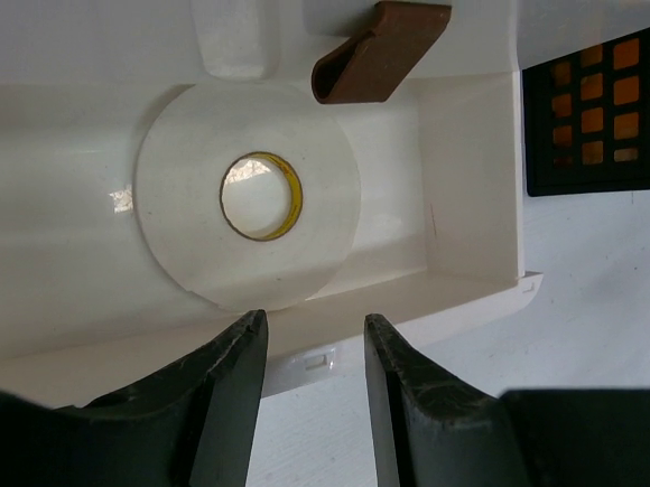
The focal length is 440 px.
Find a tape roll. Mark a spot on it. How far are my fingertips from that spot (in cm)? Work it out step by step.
Where the fingertips would meet: at (314, 322), depth ~ 14.9 cm
Tape roll: at (217, 123), depth ~ 21.2 cm
Ahead = object depth - fingertip depth = 21.2 - 14.9 = 6.3 cm
Right of the fingertips ~ -4.9 cm
Down from the fingertips ~ -8.9 cm
Straight-line distance = sqrt(ahead**2 + right**2 + down**2) = sqrt(6.3**2 + (-4.9)**2 + (-8.9)**2) = 12.0 cm
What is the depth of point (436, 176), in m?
0.261
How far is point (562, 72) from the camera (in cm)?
29.1
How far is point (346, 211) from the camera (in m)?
0.253
